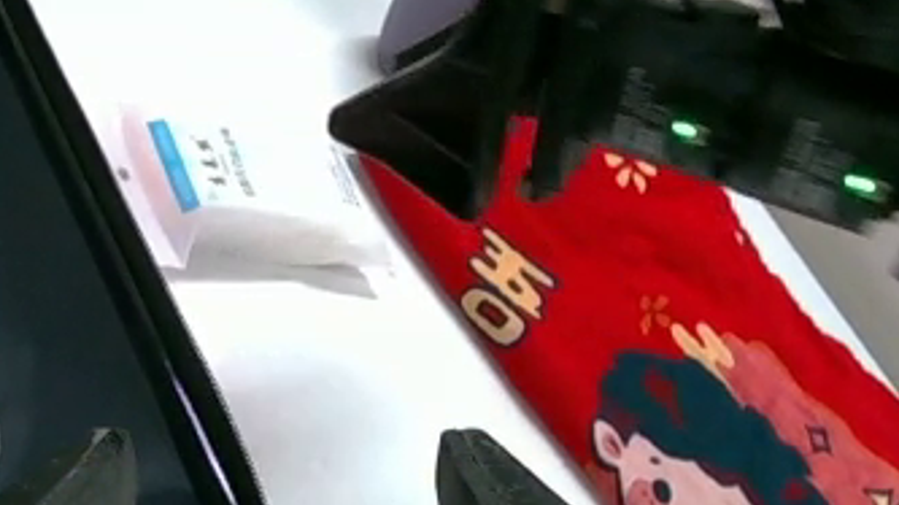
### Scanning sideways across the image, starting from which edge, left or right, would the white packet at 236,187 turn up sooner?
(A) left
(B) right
A

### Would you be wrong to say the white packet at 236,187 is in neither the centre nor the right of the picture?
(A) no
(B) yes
A

